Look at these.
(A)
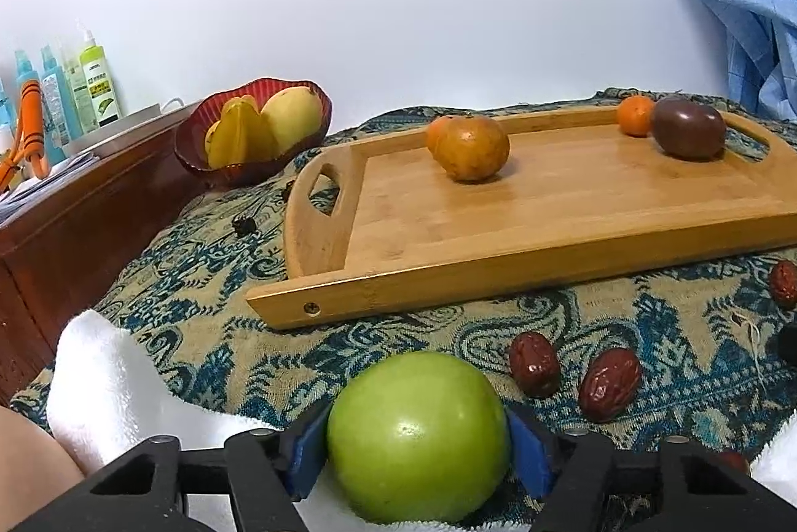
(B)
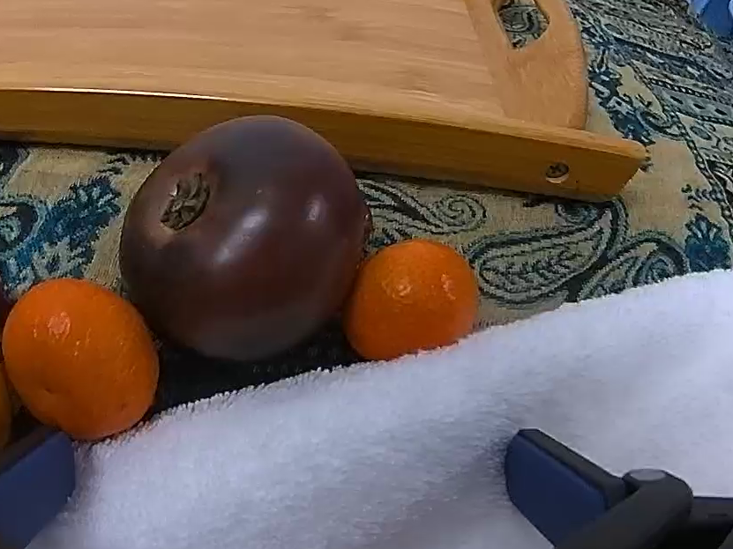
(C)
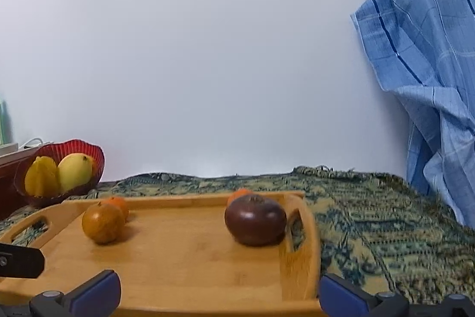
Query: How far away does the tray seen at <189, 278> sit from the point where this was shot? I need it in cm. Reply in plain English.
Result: 28.4 cm, roughly.
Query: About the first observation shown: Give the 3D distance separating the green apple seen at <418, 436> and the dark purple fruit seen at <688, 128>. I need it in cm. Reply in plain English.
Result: 31.6 cm
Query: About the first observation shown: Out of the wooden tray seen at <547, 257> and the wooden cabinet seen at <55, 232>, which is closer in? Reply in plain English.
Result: I'd say the wooden tray.
